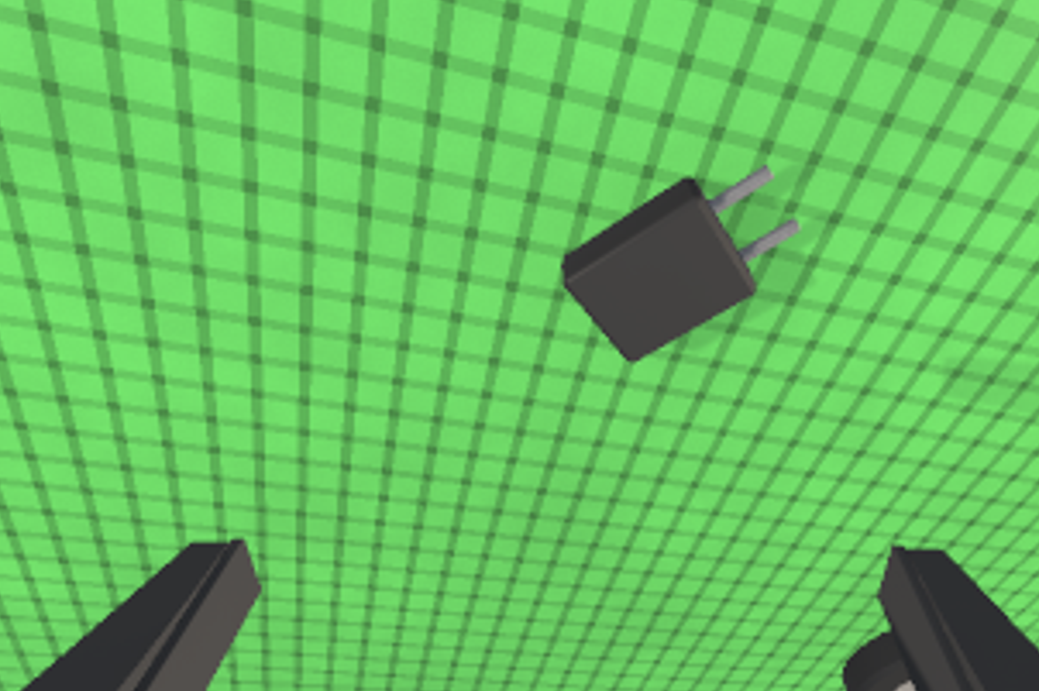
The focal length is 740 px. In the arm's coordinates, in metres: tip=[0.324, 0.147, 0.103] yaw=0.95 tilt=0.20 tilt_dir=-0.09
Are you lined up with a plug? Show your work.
Plug: at (665, 266)
Spot straight below the gripper: (545, 233)
Gap right in the picture ≈ 0.033 m
Gap up in the picture ≈ -0.003 m
Picture right, in the arm's axes = (cos(yaw), sin(yaw)) = (cos(0.95), sin(0.95)) = (0.582, 0.813)
Picture up, in the arm's axes = (-sin(yaw), cos(yaw)) = (-0.813, 0.582)
Move = gap right × picture right + gap up × picture up = 0.033 × (0.582, 0.813) + (-0.003) × (-0.813, 0.582) = (0.022, 0.025) m
New position = tip + move = (0.324, 0.147) + (0.022, 0.025) = (0.346, 0.172) m
Distance to move = √(0.022² + 0.025²) = 0.033 m
Lined up (within 0.02 m)? 0.033 ≥ 0.02, so no
